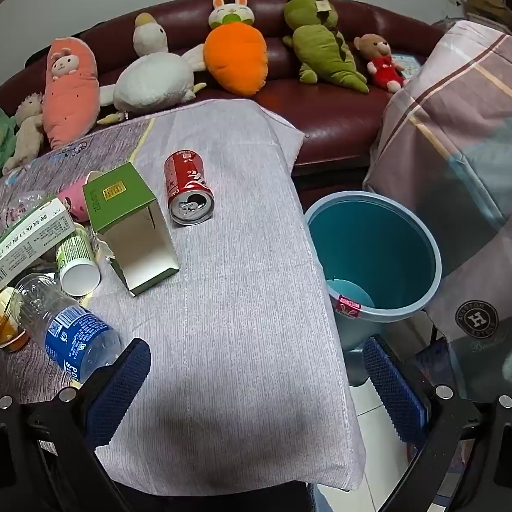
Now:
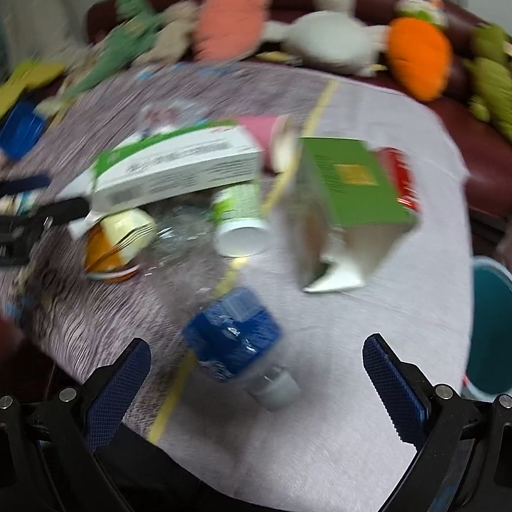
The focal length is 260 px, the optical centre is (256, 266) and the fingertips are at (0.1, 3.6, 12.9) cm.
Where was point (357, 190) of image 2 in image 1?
[111, 201]
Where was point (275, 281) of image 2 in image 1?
[113, 298]
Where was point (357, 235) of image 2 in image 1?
[116, 233]
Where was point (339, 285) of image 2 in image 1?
[147, 278]
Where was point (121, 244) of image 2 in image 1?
[6, 313]
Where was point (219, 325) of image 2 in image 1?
[57, 336]
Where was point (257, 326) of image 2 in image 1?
[81, 327]
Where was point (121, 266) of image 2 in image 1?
[15, 333]
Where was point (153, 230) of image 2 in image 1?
[21, 296]
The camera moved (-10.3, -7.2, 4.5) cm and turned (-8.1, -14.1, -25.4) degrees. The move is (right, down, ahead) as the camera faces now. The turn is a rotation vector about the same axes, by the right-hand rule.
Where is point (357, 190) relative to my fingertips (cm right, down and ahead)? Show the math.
Same point in image 1: (111, 201)
Lens distortion: too large to triangulate
Estimated depth ≈ 15.9 cm
Right of the camera ≈ 6.8 cm
Down from the camera ≈ -5.1 cm
Offset = (right, down, depth) - fingertips = (6.8, -5.1, 15.9) - (0.1, 3.6, 12.9) = (6.7, -8.7, 3.0) cm
Between the fingers? no
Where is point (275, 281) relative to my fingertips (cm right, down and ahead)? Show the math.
Same point in image 1: (113, 298)
Lens distortion: too large to triangulate
Estimated depth ≈ 23.8 cm
Right of the camera = (x - centre x) × depth / focal length = (275 - 256) × 23.8 / 260 = 1.7 cm
Down from the camera = (y - centre y) × depth / focal length = (281 - 266) × 23.8 / 260 = 1.4 cm
Offset = (right, down, depth) - fingertips = (1.7, 1.4, 23.8) - (0.1, 3.6, 12.9) = (1.6, -2.2, 10.9) cm
Between the fingers? no
